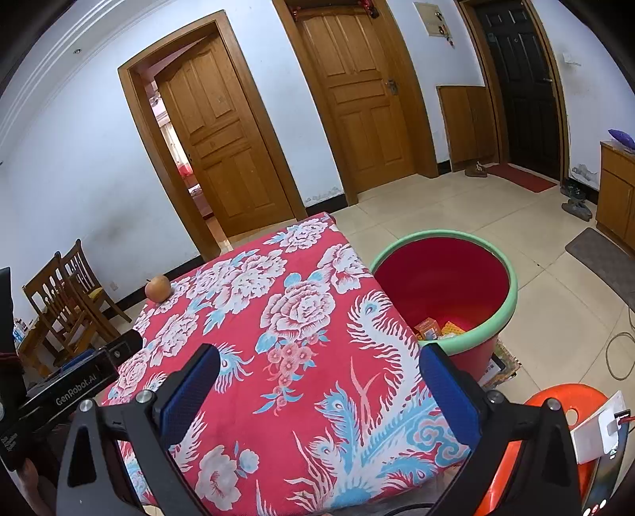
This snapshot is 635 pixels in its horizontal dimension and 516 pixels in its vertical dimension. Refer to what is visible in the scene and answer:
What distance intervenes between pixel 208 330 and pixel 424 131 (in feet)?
7.506

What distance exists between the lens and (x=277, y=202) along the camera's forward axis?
209.8 cm

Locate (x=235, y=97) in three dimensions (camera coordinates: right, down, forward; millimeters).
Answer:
(-683, -1460, 1521)

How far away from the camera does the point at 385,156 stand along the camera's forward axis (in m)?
2.070

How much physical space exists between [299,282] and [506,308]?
0.994 feet

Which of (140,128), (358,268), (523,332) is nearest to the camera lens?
(358,268)

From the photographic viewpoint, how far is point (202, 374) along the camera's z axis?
92 millimetres

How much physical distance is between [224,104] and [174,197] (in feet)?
2.917

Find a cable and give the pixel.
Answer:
(608, 357)

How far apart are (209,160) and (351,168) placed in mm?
1306

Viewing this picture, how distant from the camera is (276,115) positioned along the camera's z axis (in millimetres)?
1504

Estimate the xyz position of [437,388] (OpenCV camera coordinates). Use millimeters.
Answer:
(51, 48, 87)

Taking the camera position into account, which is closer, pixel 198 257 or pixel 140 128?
pixel 140 128

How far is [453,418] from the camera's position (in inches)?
2.76

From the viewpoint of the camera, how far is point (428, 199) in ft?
5.571

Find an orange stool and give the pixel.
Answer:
(505,472)

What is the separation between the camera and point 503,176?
164.7 cm

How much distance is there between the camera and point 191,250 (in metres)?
1.910

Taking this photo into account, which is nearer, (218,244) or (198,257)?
(198,257)

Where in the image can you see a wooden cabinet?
(617, 187)
